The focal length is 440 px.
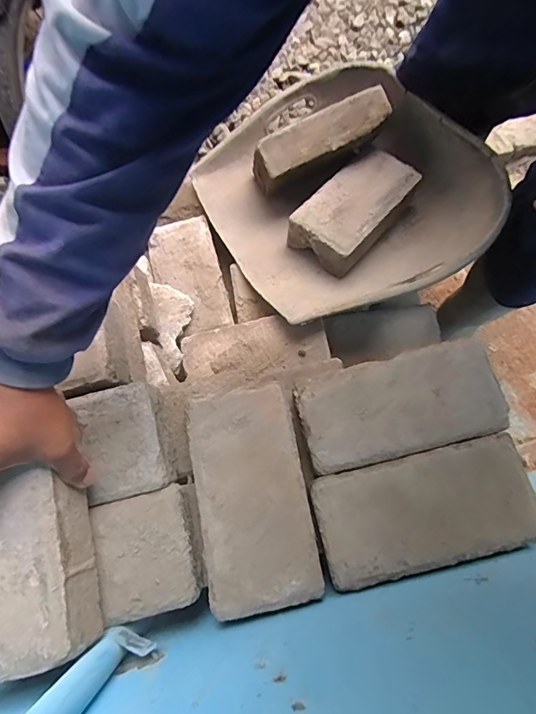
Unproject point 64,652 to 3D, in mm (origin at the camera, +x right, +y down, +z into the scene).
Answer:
(-145, 210, 311)

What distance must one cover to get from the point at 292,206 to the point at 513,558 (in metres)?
0.582

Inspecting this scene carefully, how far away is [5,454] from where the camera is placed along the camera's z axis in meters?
0.306

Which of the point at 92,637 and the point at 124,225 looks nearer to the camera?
the point at 124,225

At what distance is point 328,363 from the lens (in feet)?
1.751

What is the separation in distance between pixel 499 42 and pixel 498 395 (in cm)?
41.5

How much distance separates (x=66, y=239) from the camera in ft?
0.878

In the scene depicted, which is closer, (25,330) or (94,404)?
(25,330)

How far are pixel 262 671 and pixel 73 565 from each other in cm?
16.4

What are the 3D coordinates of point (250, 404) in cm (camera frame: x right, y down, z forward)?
(-1.8, 4.7, 43.9)

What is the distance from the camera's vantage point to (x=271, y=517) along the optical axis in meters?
0.411

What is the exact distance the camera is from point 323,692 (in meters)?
0.247

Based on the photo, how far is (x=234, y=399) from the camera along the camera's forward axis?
438mm

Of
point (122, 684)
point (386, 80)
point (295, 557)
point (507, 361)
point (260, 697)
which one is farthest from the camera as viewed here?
point (507, 361)

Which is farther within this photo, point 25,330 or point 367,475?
point 367,475

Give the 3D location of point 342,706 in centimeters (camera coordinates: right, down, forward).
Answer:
(3.9, 18.4, 23.0)

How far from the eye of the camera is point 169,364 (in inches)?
24.62

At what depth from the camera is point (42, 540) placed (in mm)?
326

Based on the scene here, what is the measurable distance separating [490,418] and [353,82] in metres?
0.567

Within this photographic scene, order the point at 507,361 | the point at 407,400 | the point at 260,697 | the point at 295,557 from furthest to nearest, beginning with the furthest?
the point at 507,361 > the point at 407,400 > the point at 295,557 > the point at 260,697

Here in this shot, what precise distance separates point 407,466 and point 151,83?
0.381 metres

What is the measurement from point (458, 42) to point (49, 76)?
1.737ft

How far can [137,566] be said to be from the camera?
1.281 feet
